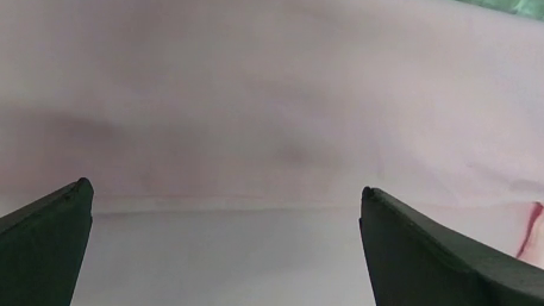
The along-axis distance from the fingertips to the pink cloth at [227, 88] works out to 5.8 cm.
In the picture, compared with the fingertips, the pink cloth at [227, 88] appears higher.
